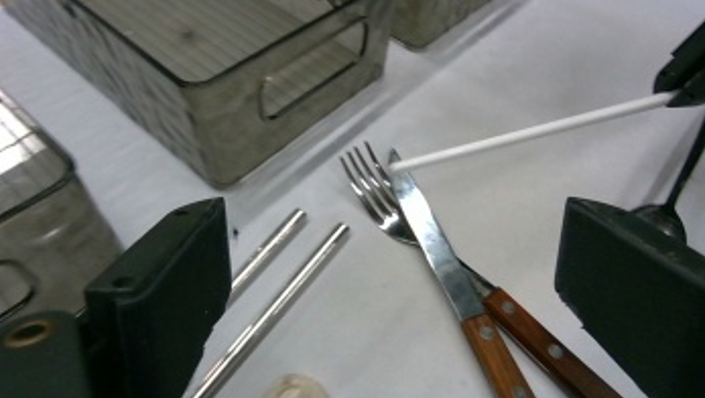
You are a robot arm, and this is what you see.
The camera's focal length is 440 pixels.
Q1. Does the gap between the lens and the surface at (683, 210) exceed 60 cm?
(a) Yes (b) No
A1. (b) No

Q2. Distance from camera to the surface at (547, 307): does it exceed 8.7 cm?
(a) No (b) Yes
A2. (b) Yes

Q3. which is deeper the surface at (295, 45) or the surface at (13, 256)
(a) the surface at (295, 45) (b) the surface at (13, 256)
A3. (a) the surface at (295, 45)

Q4. Which is nearer to us in this shot, the surface at (163, 159) or the surface at (407, 17)?
(a) the surface at (163, 159) (b) the surface at (407, 17)
A4. (a) the surface at (163, 159)

